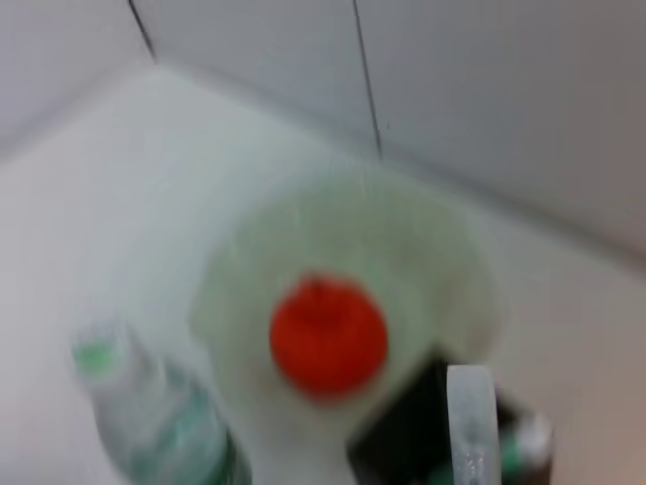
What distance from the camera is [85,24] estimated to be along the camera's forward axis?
767 millimetres

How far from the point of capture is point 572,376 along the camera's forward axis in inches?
16.53

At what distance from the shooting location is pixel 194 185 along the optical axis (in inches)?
25.31

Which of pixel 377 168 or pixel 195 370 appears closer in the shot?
pixel 195 370

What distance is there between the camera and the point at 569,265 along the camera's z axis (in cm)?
48.0

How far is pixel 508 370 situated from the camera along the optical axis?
432 mm

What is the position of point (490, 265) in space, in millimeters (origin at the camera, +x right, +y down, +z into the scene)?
(129, 17, 495)

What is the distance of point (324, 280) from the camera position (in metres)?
0.426

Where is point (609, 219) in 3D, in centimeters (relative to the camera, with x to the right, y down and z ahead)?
(21.4, -1.9, 47.3)

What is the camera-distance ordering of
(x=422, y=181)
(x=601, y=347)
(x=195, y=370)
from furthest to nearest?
(x=422, y=181) → (x=195, y=370) → (x=601, y=347)

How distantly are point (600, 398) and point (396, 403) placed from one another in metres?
0.167

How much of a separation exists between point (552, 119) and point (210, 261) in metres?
0.280

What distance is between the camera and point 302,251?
0.530 m

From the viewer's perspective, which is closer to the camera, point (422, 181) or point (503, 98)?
point (503, 98)

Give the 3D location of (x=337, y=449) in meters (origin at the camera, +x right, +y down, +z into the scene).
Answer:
(0.005, 0.140, 0.419)

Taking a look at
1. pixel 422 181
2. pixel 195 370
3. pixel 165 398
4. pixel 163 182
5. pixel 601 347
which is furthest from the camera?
pixel 163 182

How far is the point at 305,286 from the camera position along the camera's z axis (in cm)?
42.7

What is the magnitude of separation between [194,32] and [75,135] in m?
0.192

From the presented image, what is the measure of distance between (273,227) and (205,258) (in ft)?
0.289

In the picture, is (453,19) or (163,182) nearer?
(453,19)

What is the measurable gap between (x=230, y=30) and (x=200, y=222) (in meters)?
0.224

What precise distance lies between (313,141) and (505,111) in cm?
23.5

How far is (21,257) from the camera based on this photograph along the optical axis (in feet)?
2.035
